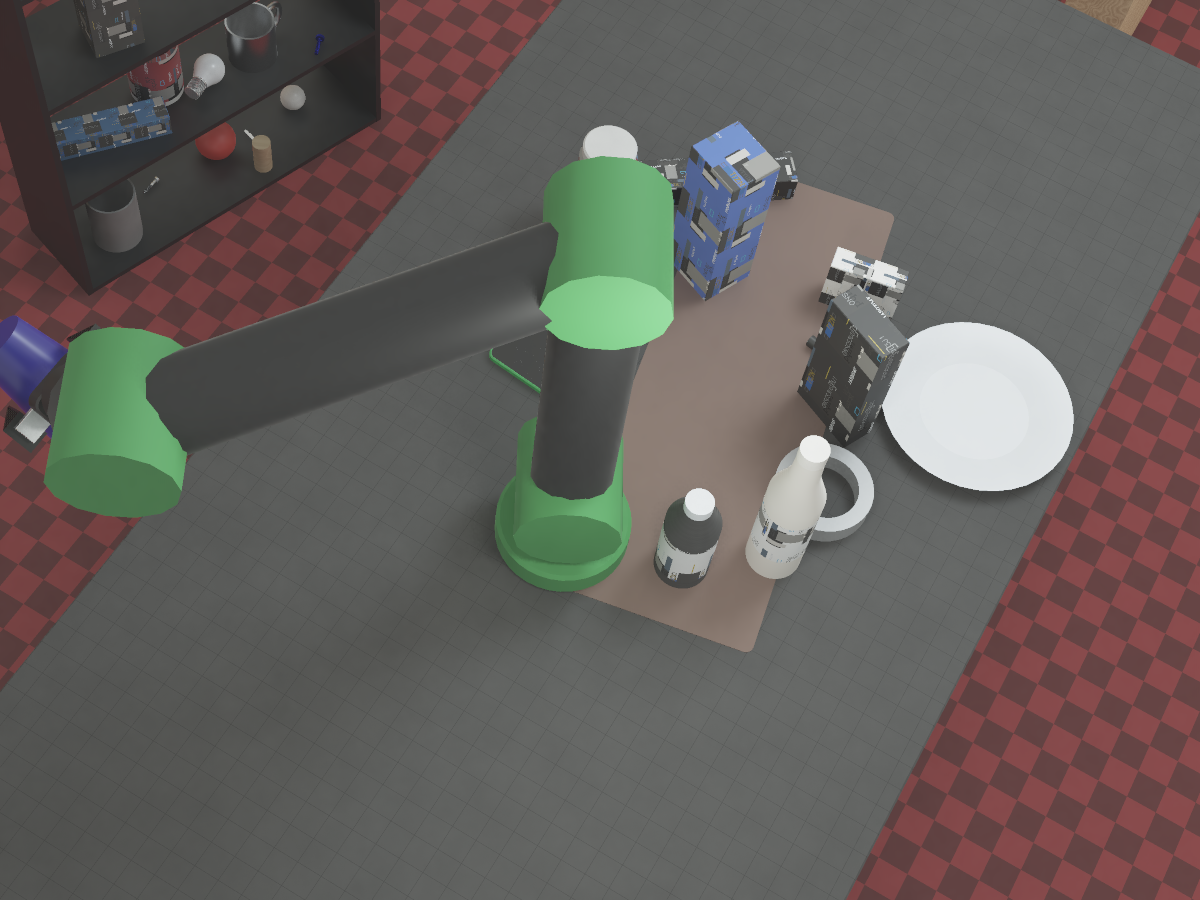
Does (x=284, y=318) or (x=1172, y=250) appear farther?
(x=1172, y=250)

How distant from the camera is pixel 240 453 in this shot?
1.995 metres

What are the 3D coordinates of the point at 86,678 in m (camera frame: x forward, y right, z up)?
(1.856, -0.511, -0.228)

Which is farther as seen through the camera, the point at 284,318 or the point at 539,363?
the point at 539,363

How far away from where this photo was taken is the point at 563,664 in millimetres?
1912

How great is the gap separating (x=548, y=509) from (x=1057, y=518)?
54.76 inches

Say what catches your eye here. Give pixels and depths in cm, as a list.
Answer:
- bottle (789, 512): 185.7 cm

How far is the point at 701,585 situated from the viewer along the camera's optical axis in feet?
6.463

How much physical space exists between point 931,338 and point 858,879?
90.6cm

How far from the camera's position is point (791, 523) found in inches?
73.60

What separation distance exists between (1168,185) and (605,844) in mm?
1102

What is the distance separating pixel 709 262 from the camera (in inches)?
82.25

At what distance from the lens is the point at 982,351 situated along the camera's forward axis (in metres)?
2.139

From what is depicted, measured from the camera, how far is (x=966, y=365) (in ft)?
7.003

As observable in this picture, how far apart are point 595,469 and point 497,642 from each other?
9.69 inches

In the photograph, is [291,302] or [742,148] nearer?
[742,148]

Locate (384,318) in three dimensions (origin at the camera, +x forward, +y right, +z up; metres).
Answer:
(1.495, -0.173, 0.105)

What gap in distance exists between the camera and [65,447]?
1.469 m
